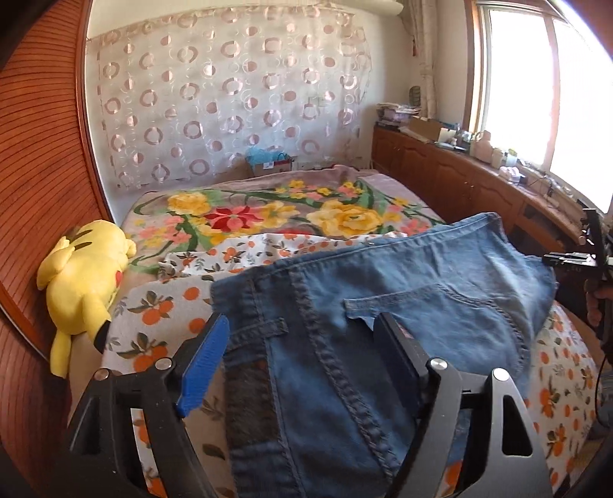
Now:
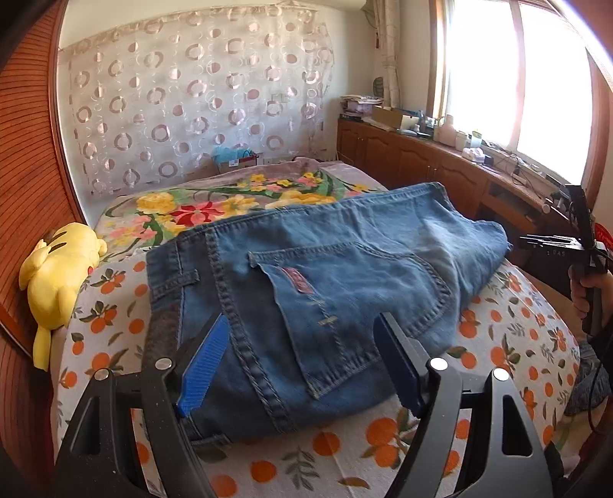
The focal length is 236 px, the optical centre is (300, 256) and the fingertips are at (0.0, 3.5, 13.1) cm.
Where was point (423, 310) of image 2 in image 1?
[510, 368]
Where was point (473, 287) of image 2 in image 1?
[534, 334]
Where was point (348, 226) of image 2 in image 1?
[428, 264]
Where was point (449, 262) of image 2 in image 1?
[525, 315]
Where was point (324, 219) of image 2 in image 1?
[409, 257]
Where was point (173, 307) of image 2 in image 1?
[257, 364]
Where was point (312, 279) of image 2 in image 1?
[414, 335]
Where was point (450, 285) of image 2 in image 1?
[527, 339]
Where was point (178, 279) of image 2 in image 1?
[259, 328]
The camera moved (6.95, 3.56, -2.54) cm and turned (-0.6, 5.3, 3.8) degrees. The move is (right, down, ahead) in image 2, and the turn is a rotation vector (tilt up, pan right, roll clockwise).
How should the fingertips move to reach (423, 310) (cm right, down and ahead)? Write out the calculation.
Match in image 1: (510, 368)
Lens distortion: too large to triangulate
Depth ≈ 15.8 cm
Right of the camera ≈ 9.2 cm
Down from the camera ≈ 4.1 cm
From the fingertips = (right, down, depth) - fingertips = (9.2, 4.1, 15.8) - (0.0, 3.5, 13.1) = (9.2, 0.6, 2.7) cm
Between the fingers? no
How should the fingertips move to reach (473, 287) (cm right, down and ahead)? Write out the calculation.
Match in image 1: (534, 334)
Lens distortion: too large to triangulate
Depth ≈ 21.1 cm
Right of the camera ≈ 19.3 cm
Down from the camera ≈ 3.4 cm
From the fingertips = (right, down, depth) - fingertips = (19.3, 3.4, 21.1) - (0.0, 3.5, 13.1) = (19.3, -0.1, 8.0) cm
Between the fingers? no
